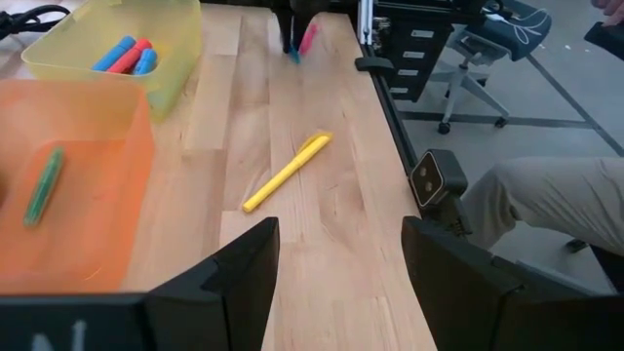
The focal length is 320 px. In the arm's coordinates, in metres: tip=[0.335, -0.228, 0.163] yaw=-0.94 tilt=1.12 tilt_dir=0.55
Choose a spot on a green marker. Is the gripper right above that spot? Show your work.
Green marker: at (44, 183)
Spot straight below the gripper: below the image
Offset right in the image ≈ -0.232 m
Offset up in the image ≈ 0.128 m
Image right, in the arm's axes = (cos(yaw), sin(yaw)) = (cos(-0.94), sin(-0.94)) = (0.590, -0.808)
Image up, in the arm's axes = (-sin(yaw), cos(yaw)) = (0.808, 0.590)
Move = offset right * image right + offset up * image up = -0.232 * (0.590, -0.808) + 0.128 * (0.808, 0.590) = (-0.033, 0.263) m
Target = tip + move = (0.335, -0.228) + (-0.033, 0.263) = (0.302, 0.035) m
Length of the move = sqrt((-0.033)^2 + 0.263^2) = 0.265 m
Lined up (within 0.02 m)? 0.265 >= 0.02, so no
